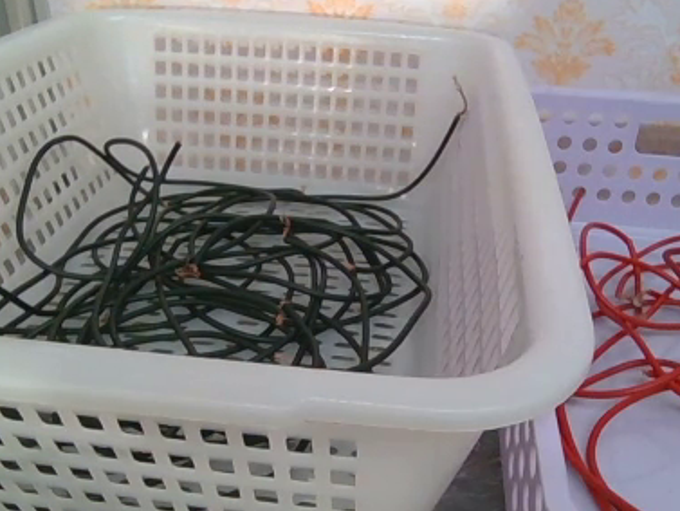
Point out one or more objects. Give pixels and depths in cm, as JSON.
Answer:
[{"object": "white lattice basket", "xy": [231, 407], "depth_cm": 13.8}]

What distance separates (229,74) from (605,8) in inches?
9.06

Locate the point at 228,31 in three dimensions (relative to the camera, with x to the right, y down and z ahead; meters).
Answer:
(-0.067, -0.134, 0.442)

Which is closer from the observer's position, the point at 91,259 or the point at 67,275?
the point at 67,275

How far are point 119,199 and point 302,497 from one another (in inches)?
11.26

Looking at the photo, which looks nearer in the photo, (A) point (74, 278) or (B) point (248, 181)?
(A) point (74, 278)

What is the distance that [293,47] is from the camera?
439 mm

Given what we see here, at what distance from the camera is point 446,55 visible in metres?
0.425

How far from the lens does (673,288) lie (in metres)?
0.354

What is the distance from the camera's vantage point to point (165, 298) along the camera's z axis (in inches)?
12.38

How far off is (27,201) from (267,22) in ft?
0.587

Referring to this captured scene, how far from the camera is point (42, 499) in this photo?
0.206 metres

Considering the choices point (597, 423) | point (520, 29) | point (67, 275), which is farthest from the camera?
point (520, 29)

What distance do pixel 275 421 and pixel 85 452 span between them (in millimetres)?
66

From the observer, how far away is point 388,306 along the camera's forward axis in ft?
1.065

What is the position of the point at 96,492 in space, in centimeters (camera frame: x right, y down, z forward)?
(-6.8, 6.6, 19.3)

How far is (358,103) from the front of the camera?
0.444 meters

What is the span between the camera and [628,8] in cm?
43.4
